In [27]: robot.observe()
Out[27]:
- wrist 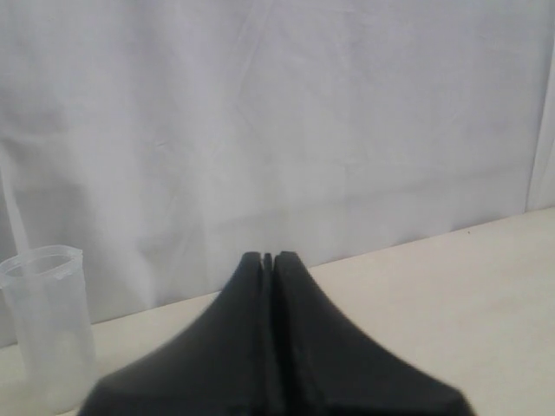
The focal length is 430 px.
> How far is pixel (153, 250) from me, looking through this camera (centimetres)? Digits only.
65.6
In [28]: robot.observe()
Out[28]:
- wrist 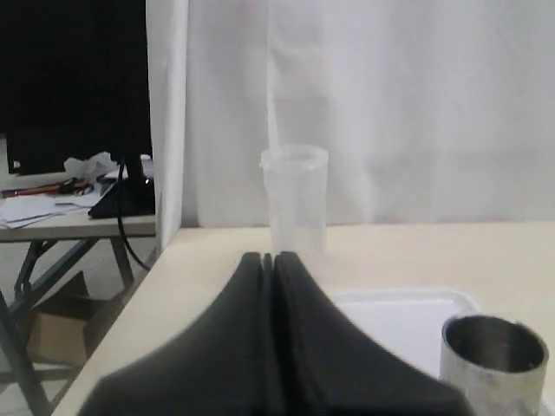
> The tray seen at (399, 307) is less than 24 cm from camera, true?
no
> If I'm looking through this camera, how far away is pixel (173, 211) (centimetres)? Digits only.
67.5
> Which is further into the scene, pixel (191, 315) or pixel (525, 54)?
pixel (525, 54)
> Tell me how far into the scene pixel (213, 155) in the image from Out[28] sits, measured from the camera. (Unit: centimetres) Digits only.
67.0
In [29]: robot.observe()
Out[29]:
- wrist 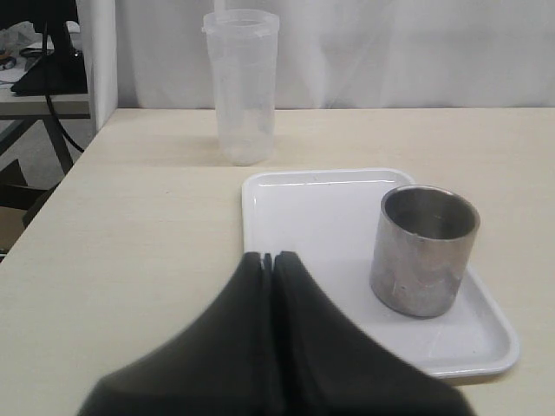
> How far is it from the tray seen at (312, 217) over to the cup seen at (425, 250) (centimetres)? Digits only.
15.2
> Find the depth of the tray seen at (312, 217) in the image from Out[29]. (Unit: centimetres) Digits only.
44.7
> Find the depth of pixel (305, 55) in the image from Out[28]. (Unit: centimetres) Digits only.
60.2
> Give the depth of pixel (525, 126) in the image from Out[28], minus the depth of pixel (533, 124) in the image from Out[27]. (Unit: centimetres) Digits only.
-26.7
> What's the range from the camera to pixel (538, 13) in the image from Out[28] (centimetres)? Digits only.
57.3
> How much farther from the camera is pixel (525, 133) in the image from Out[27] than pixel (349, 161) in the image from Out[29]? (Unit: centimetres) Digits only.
35.0
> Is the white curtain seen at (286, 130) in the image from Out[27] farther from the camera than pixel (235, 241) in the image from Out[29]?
yes
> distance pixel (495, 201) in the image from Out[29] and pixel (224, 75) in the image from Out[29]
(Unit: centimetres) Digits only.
33.0
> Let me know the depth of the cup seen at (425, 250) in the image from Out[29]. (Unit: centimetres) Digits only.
31.3
